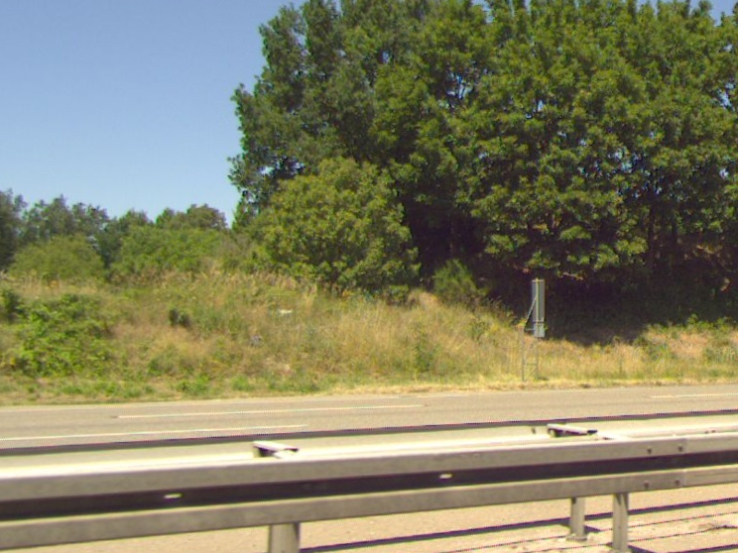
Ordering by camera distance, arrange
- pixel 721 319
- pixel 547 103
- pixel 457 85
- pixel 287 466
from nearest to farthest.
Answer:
pixel 287 466 < pixel 547 103 < pixel 721 319 < pixel 457 85

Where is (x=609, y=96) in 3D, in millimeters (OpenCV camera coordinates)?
(8987, -6532, 35840)

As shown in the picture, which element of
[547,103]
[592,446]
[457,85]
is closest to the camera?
[592,446]

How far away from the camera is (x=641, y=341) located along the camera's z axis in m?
36.9

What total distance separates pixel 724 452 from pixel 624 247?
103 feet

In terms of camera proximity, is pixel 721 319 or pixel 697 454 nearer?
pixel 697 454

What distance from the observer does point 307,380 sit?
26875 mm

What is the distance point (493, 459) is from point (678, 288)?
38.2 metres

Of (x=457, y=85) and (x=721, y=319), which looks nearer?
(x=721, y=319)

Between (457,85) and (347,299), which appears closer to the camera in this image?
(347,299)

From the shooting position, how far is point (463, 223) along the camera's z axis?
44.5 meters

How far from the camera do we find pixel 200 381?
25824mm

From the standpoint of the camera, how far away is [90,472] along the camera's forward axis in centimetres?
442

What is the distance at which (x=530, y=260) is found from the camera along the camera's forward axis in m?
36.8

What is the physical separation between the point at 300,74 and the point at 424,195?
27.6ft

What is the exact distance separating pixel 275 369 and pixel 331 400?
26.5 feet

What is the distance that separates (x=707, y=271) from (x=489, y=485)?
41.2 m

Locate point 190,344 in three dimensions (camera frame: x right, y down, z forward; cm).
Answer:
(-453, 173, 2731)

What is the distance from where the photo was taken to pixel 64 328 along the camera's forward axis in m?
26.9

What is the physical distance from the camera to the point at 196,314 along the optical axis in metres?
28.6

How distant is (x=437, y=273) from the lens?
39458 mm

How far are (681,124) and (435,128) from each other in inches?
389

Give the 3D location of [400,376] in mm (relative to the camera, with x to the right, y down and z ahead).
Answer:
(915, 2625, 27251)
